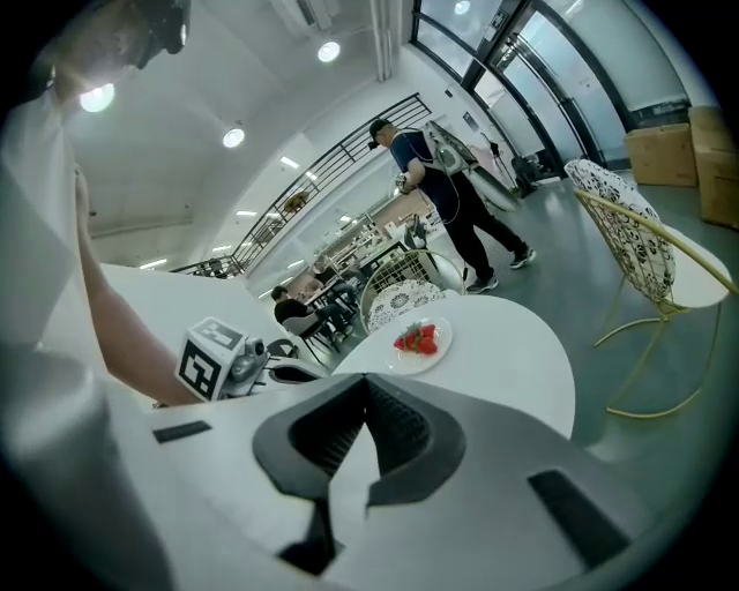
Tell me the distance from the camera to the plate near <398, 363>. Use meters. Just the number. 0.31
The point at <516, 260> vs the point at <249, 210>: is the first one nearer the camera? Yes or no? Yes.
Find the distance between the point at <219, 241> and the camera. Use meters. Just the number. 5.03
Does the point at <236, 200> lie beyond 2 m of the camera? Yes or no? Yes.
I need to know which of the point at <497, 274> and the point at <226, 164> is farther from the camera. point at <226, 164>
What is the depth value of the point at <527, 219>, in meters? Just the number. 1.92
